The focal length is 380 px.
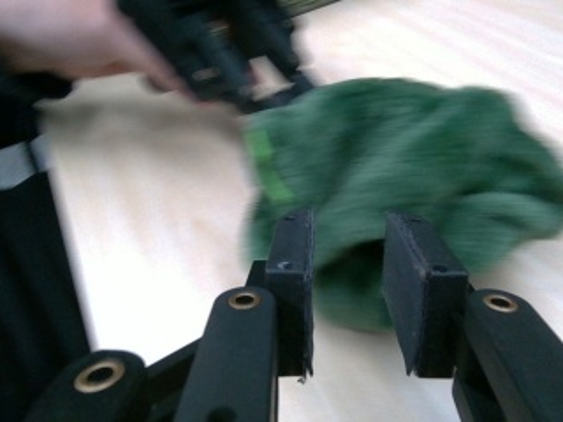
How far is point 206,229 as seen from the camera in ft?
0.738

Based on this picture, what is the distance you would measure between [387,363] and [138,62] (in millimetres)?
197

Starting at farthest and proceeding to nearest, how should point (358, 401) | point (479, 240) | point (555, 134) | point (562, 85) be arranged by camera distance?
point (562, 85) → point (555, 134) → point (358, 401) → point (479, 240)

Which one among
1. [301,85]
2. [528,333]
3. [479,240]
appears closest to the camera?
[528,333]

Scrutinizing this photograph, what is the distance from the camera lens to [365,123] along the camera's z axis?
155 mm

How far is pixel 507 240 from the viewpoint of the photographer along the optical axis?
13.7 centimetres

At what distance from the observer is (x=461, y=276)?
0.224 ft

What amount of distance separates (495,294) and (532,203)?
93mm

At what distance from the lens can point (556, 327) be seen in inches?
6.17

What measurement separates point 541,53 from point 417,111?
21.7 cm

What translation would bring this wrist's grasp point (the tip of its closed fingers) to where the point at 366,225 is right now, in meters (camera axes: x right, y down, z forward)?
(0.011, -0.001, 0.015)

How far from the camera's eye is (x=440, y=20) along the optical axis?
13.29 inches

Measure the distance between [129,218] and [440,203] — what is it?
18.4cm

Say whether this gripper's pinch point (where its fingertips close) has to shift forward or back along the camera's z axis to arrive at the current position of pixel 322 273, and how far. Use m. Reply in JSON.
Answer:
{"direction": "forward", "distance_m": 0.038}

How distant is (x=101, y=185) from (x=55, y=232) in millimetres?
117

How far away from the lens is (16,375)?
10.67 inches

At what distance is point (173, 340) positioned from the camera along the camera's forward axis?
185mm

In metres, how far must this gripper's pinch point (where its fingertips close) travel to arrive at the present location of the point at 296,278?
0.042

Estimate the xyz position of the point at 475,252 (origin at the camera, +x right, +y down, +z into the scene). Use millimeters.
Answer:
(70, 15, 132)

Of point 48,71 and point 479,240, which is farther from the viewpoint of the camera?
point 48,71

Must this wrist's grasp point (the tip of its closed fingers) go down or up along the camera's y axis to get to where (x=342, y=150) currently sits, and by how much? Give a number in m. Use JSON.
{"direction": "up", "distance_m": 0.031}

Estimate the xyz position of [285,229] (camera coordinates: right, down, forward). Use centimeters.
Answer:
(0.1, 0.4, 9.0)

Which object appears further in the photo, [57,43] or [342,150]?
[57,43]

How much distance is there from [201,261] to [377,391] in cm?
11.1

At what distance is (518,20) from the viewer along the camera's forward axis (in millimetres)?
318

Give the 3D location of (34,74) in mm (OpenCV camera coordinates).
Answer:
(-166, -92, 270)

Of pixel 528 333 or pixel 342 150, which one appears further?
pixel 342 150
